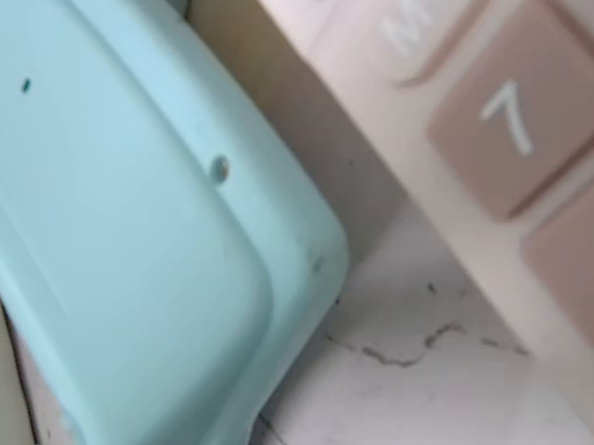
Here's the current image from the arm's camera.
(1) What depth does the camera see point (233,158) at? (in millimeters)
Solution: 91 millimeters.
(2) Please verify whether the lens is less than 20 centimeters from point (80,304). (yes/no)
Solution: Yes.
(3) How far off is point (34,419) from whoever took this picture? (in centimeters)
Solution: 27.0 centimeters.
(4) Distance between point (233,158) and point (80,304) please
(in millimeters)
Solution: 37 millimeters.
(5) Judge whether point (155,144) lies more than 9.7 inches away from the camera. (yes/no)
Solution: No.
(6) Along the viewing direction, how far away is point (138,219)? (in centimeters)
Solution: 9.8 centimeters.
